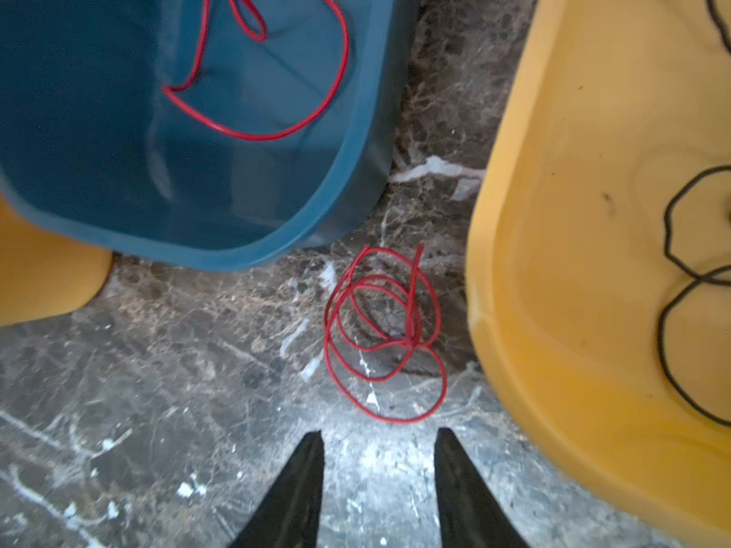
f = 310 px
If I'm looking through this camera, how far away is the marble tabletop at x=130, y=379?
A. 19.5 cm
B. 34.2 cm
A
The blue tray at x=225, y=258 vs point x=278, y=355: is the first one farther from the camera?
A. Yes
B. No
B
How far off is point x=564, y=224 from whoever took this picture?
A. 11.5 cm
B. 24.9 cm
A
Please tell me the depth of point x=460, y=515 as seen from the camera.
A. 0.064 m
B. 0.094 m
A
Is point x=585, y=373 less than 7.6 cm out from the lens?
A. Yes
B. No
B
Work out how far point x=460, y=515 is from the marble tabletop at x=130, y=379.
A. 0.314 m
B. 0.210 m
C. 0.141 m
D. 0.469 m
B
